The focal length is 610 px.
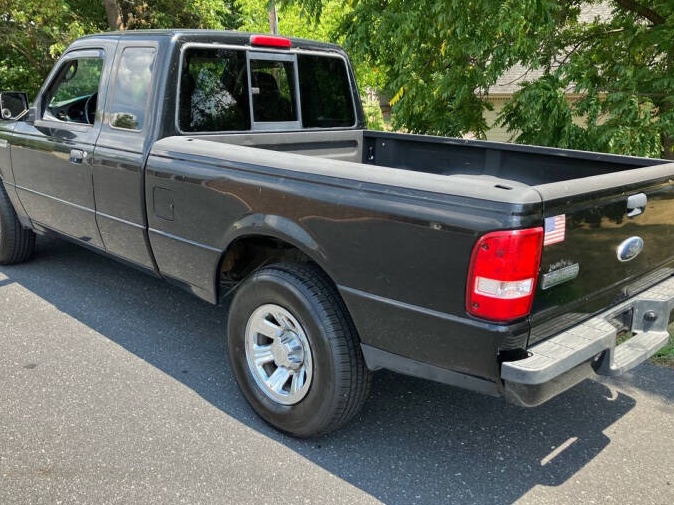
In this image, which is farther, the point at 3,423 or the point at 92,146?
the point at 92,146

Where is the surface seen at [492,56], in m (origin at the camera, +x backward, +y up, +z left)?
(-6.75, 2.15, -1.70)

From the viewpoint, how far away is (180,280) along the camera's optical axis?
12.1 feet

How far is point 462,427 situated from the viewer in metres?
3.28

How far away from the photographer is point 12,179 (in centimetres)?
496

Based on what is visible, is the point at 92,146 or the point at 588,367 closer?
the point at 588,367

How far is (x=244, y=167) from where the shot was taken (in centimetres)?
309

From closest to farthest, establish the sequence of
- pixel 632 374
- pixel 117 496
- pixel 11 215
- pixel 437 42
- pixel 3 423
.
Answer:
1. pixel 117 496
2. pixel 3 423
3. pixel 632 374
4. pixel 11 215
5. pixel 437 42

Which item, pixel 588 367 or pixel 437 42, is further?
pixel 437 42

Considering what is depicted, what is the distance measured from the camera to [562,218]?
2390 mm

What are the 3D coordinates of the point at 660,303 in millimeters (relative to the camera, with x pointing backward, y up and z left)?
(-2975, -244, -1547)

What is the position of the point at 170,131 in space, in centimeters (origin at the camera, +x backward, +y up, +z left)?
(-360, 72, 99)

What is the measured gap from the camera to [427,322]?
249 cm

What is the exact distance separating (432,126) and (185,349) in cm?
473

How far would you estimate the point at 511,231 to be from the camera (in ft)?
7.30

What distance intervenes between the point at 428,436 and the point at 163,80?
8.20 feet

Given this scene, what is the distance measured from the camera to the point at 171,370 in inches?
147

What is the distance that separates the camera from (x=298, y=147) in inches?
171

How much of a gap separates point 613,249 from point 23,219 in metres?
4.48

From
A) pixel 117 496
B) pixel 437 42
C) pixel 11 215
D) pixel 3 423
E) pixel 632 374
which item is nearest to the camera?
pixel 117 496

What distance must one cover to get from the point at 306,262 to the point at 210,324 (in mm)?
1662

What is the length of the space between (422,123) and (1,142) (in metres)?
4.79

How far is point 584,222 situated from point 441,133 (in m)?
5.20
